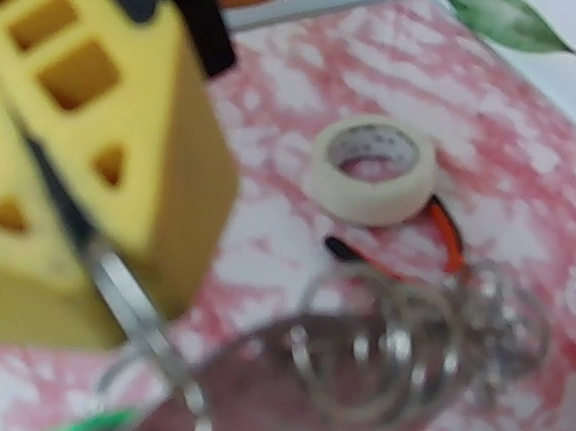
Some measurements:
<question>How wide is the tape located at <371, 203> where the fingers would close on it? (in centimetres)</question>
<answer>11.4</answer>
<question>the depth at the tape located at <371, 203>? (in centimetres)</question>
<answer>56.9</answer>
